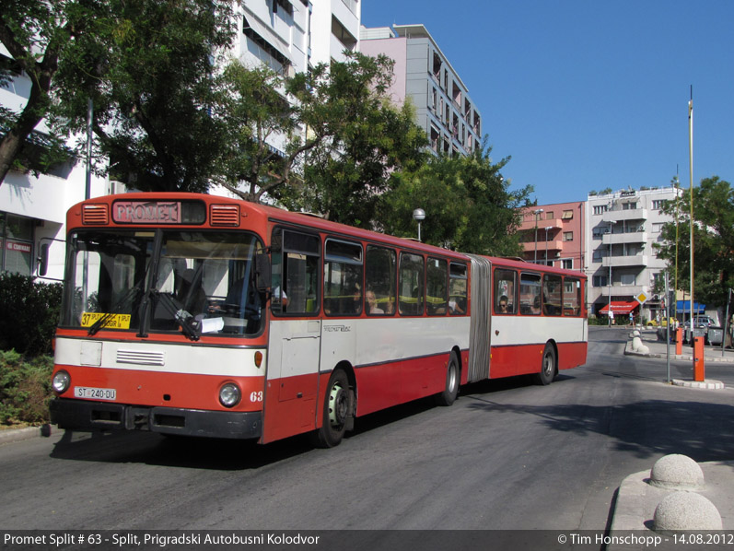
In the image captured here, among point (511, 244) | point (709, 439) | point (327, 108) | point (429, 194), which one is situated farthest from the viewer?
point (511, 244)

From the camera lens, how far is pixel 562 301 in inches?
757

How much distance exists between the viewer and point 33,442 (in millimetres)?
9026

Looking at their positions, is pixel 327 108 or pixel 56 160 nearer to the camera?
pixel 56 160

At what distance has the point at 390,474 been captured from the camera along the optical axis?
25.2 ft

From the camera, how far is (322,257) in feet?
29.2

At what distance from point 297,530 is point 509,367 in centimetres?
1202

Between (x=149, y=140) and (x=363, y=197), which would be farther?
(x=363, y=197)

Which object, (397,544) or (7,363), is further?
(7,363)

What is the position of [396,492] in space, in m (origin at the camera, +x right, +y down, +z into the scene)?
(0.29, 2.11, 6.86)

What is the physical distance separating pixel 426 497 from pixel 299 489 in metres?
1.23

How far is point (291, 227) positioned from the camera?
8.09 metres

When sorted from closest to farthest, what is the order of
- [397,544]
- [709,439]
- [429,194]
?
[397,544], [709,439], [429,194]

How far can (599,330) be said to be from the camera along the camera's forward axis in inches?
3006

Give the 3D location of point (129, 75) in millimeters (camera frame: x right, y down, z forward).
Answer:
(-3782, -3189, 11229)

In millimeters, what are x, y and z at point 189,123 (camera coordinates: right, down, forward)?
(-3523, -3002, 13979)

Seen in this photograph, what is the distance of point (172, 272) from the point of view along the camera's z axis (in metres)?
7.42

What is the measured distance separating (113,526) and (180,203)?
3384 millimetres

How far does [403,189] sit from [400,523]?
22.3 metres

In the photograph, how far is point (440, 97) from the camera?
207 feet

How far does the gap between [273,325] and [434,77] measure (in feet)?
185

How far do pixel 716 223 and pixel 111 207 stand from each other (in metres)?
43.5

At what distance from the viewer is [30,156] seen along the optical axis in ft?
60.6
